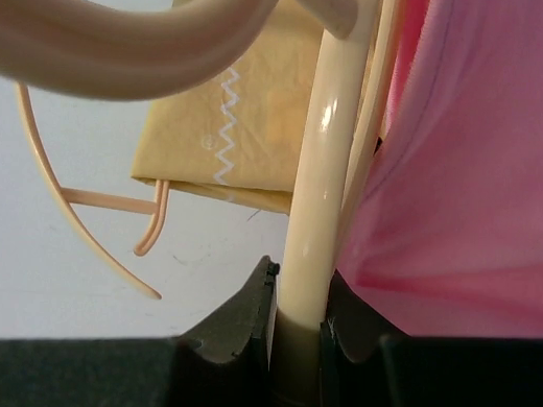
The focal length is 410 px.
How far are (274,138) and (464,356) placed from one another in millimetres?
273

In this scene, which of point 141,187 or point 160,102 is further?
point 141,187

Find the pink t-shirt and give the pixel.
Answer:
(503, 158)

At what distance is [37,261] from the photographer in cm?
47.4

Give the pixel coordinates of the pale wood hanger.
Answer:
(313, 210)

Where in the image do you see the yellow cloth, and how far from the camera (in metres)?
(241, 105), 0.297 metres

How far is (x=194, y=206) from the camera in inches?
20.85

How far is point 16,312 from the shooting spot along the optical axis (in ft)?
1.53

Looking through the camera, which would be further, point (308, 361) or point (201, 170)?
point (201, 170)

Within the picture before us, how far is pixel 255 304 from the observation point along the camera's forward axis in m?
0.10

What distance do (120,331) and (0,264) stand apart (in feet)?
0.48

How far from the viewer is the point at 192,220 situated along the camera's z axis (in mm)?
528

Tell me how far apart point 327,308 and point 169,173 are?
0.679 ft

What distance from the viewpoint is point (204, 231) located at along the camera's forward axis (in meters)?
0.53

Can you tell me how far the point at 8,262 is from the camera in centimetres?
46.6

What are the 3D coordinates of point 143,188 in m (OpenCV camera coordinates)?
(-0.150, -0.018, 0.496)

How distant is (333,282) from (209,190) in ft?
0.65

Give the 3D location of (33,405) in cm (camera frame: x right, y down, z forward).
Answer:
(-1.8, 1.5, 3.2)

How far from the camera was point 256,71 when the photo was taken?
0.995 feet
